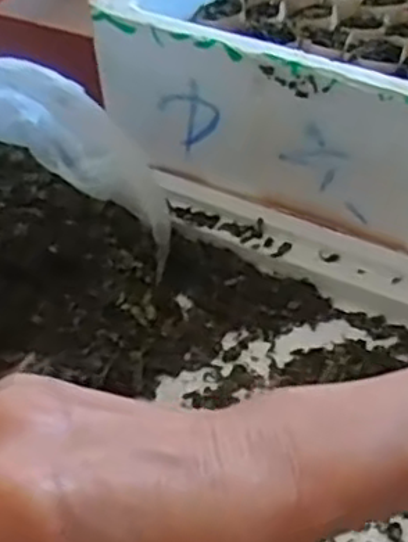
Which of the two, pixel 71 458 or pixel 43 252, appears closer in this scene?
pixel 71 458

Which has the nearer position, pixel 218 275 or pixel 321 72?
pixel 321 72

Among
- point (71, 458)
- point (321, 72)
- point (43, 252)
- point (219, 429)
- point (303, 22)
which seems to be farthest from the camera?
point (303, 22)

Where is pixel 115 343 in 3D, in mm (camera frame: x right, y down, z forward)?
(-50, 41, 479)

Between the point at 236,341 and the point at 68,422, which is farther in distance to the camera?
the point at 236,341

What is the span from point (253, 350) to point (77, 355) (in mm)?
103

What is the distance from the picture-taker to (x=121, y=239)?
516 millimetres

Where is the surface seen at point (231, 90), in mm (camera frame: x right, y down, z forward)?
(17, -112, 497)

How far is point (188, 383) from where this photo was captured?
0.479 meters

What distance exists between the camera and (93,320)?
0.492 meters

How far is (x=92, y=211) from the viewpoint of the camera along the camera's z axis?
0.511 m

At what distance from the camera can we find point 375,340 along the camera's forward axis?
48.9cm

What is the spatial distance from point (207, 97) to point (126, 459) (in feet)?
1.119

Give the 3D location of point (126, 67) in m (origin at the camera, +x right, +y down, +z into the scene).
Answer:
(-0.049, -0.132, 0.527)

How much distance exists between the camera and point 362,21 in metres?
0.589

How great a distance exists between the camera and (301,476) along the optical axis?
0.223m

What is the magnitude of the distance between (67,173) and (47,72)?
0.192ft

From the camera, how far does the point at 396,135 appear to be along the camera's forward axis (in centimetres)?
45.3

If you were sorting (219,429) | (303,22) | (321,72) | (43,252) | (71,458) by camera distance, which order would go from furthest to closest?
(303,22) → (43,252) → (321,72) → (219,429) → (71,458)

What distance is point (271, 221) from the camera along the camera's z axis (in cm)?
53.3

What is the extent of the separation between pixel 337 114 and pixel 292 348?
0.145 meters

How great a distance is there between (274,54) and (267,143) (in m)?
0.064

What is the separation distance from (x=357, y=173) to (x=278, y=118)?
0.060m
